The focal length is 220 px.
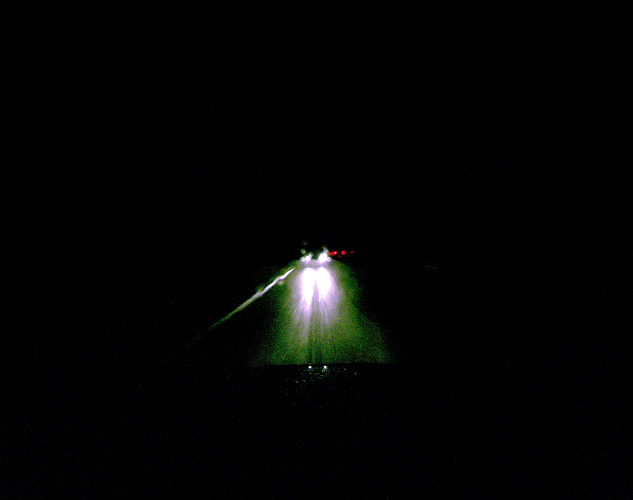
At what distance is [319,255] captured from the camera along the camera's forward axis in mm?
23576

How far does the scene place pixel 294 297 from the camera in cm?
808

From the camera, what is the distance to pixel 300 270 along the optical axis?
1848 centimetres

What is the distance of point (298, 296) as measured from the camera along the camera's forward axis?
8.08m

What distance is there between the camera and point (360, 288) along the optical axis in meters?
9.22

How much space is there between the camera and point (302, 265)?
80.5 ft

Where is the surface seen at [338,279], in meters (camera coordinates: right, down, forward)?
(1.15, 1.50, 12.35)

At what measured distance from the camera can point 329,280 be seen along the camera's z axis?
12.1 m

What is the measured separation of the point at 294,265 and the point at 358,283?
40.1ft

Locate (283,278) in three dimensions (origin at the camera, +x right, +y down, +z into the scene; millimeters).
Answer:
(-2060, 1571, 13453)

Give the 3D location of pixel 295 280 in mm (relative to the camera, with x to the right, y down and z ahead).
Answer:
(-1234, 1585, 12557)

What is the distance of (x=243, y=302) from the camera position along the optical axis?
678 centimetres

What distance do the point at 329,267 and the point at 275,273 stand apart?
24.6 feet

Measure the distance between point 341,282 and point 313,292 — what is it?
2.53m

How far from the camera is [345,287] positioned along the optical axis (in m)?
9.74
